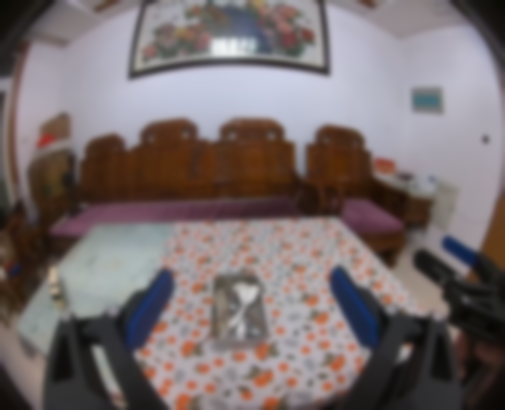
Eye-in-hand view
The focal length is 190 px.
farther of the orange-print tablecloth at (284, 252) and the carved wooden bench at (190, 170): the carved wooden bench
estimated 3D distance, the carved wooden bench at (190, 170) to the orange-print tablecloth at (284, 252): 1111 mm
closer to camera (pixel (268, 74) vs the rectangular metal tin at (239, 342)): the rectangular metal tin at (239, 342)
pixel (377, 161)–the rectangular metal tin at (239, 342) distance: 1947 mm
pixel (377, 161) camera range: 1580 mm
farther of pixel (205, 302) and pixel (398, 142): pixel (398, 142)
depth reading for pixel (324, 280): 564 mm
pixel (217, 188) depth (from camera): 1518 mm
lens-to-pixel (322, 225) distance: 906 mm
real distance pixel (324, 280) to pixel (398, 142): 1957 mm
